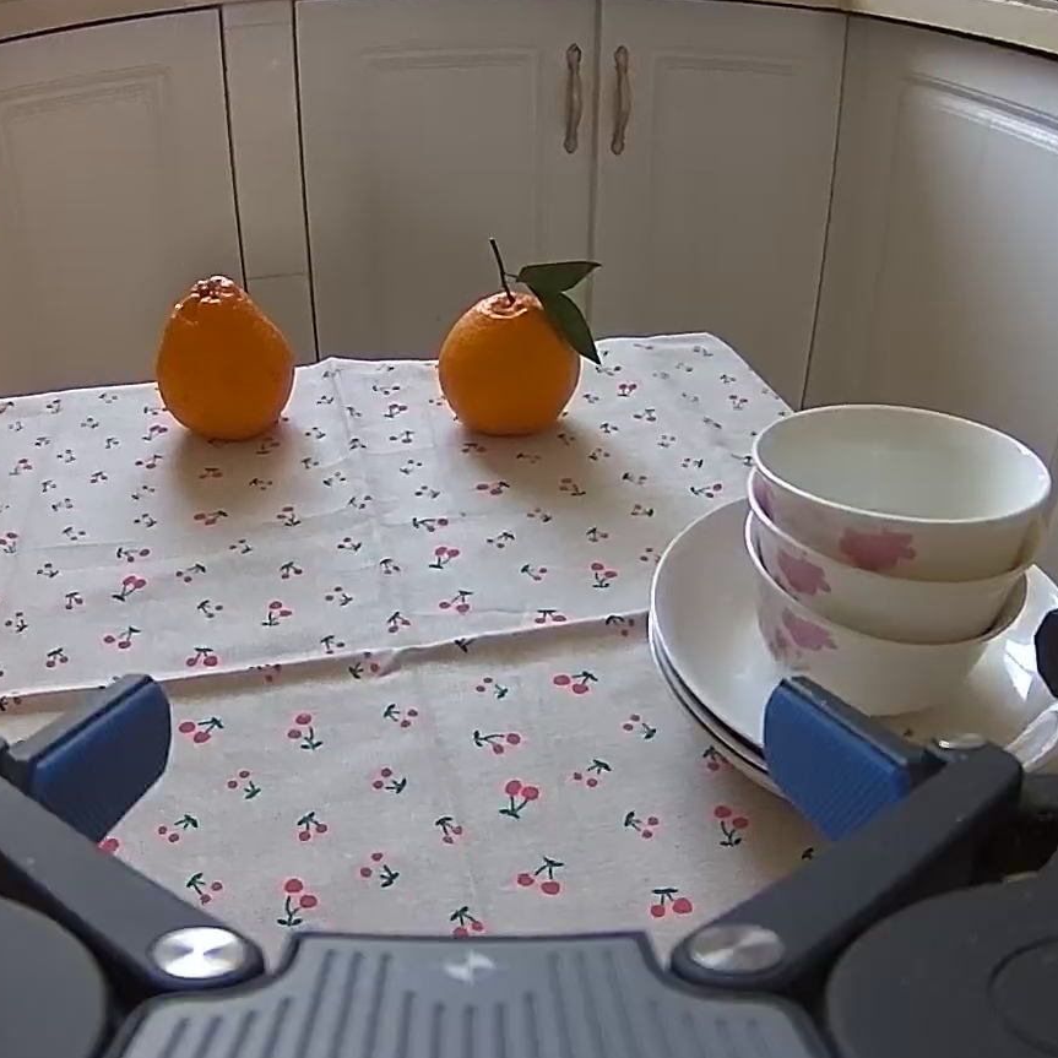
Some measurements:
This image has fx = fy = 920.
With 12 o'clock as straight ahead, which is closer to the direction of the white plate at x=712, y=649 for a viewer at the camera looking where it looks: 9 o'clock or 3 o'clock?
3 o'clock

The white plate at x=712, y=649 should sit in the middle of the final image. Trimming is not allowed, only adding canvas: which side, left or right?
right

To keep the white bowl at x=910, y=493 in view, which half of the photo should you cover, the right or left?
left

